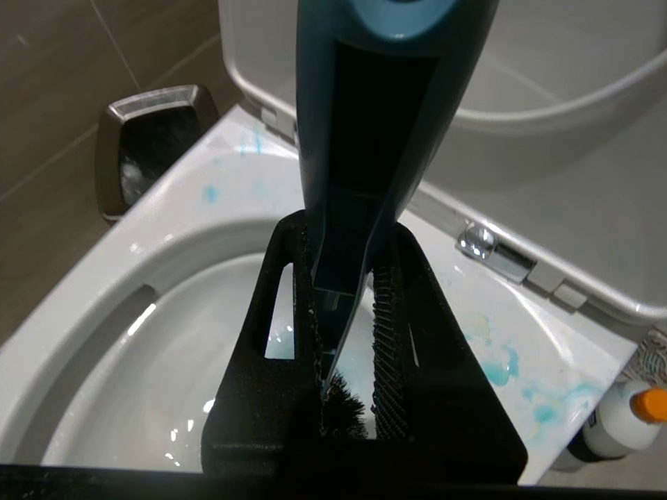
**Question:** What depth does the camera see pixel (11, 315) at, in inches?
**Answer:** It's about 29.1in away.

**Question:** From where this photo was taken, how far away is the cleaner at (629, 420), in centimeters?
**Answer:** Around 47.9cm.

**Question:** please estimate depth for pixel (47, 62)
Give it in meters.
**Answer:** The camera is 0.552m from pixel (47, 62).

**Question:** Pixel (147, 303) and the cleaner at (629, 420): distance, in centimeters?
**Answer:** Around 50.5cm.

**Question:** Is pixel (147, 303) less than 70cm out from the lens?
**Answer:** Yes.

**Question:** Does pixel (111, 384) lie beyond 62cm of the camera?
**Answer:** No.

